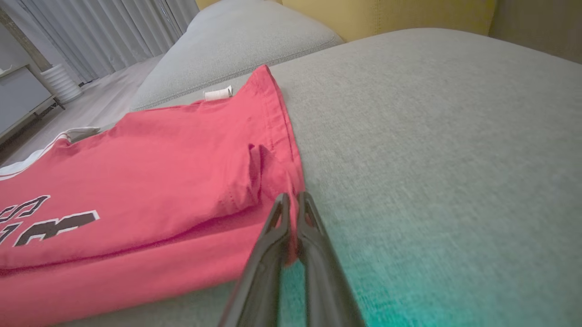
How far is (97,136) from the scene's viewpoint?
239 millimetres

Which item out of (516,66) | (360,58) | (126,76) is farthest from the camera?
(126,76)

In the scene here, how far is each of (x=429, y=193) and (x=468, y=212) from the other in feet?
0.062

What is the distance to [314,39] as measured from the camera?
1.642 feet

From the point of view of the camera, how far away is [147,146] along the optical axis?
0.205m

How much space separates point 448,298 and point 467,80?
0.594 ft

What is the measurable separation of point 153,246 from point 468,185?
0.173m

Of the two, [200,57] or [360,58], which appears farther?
[200,57]

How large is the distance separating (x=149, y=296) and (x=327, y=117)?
0.163 m

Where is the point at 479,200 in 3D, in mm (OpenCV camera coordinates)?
(94, 9, 110)

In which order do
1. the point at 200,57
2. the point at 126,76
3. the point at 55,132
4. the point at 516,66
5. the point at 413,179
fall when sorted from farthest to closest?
the point at 126,76
the point at 55,132
the point at 200,57
the point at 516,66
the point at 413,179

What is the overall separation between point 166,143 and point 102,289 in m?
0.131

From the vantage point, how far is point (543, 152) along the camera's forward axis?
0.391ft

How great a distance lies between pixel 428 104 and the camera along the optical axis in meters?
0.168

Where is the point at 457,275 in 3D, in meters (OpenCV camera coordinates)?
(0.070, 0.040, 0.092)

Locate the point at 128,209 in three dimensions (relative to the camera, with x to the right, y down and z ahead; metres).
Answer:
(-0.105, 0.018, 0.143)

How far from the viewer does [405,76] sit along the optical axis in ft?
0.673

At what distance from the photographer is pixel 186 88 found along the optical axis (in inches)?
19.58

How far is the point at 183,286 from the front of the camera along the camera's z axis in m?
0.103

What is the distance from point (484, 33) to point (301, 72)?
1.683 feet

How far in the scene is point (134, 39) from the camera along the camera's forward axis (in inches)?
112.23

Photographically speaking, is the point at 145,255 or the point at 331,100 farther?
the point at 331,100

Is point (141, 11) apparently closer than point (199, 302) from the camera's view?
No
